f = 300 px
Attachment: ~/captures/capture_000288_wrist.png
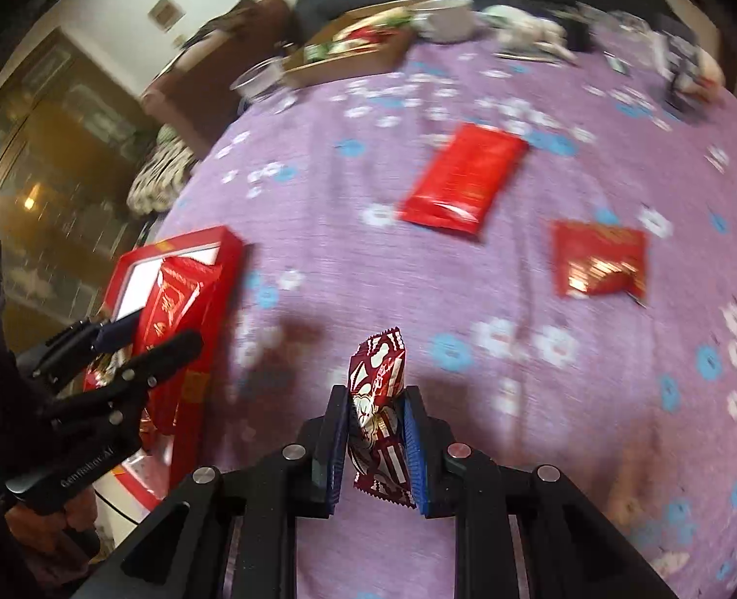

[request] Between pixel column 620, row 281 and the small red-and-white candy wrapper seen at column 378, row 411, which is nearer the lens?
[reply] small red-and-white candy wrapper seen at column 378, row 411
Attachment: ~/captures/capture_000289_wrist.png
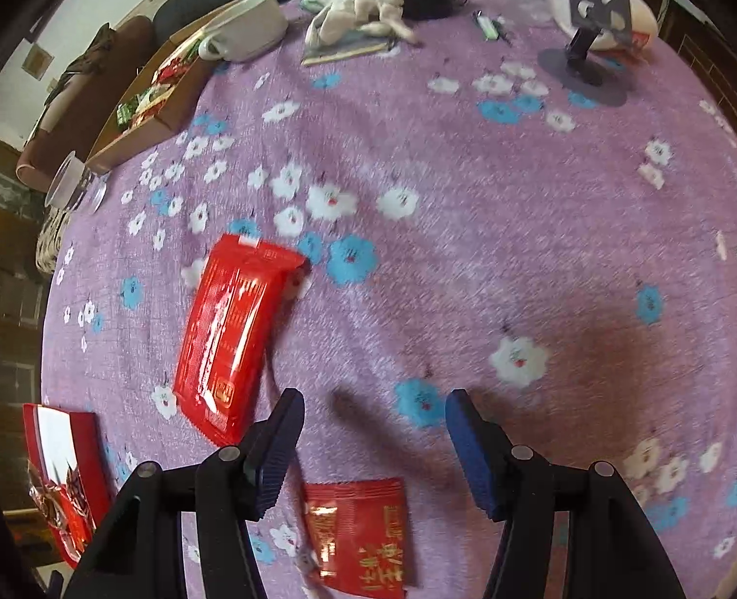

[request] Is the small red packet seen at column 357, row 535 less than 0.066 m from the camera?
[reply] No.
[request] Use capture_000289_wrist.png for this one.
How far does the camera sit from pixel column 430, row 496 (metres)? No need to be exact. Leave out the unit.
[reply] 0.13
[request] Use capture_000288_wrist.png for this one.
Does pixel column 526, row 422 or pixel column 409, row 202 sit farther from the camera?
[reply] pixel column 409, row 202
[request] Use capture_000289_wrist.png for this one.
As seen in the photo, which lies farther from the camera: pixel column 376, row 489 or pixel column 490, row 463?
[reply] pixel column 376, row 489
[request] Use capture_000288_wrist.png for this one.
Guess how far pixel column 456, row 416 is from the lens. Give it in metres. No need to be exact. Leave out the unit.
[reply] 0.16
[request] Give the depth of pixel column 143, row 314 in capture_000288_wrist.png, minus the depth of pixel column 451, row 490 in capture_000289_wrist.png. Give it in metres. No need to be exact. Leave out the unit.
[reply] 0.04
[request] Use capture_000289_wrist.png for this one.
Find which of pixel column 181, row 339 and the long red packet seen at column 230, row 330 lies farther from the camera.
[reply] pixel column 181, row 339
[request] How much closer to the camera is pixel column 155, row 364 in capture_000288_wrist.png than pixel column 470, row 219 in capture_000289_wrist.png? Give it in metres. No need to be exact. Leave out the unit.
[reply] 0.04
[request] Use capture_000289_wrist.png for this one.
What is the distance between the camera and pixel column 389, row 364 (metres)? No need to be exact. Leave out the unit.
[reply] 0.15
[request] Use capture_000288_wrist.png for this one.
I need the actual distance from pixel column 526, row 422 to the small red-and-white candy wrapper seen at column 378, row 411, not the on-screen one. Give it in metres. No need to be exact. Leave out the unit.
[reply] 0.10
